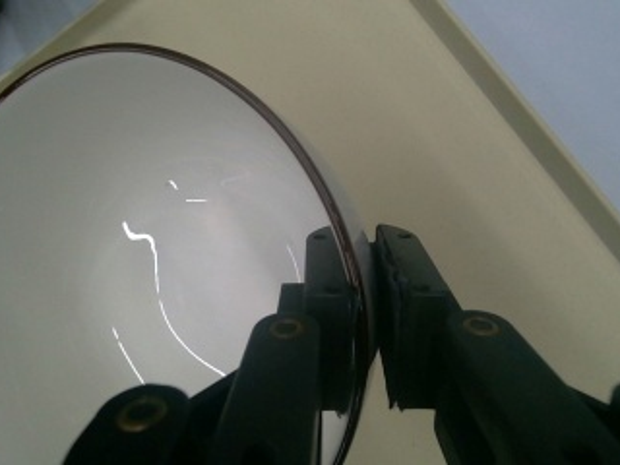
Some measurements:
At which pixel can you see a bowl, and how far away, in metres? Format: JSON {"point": [107, 291], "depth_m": 0.136}
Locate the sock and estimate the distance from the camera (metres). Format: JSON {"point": null, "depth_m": null}
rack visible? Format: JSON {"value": false}
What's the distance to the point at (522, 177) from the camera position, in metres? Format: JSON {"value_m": 0.195}
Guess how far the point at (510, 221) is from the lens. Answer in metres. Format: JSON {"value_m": 0.195}
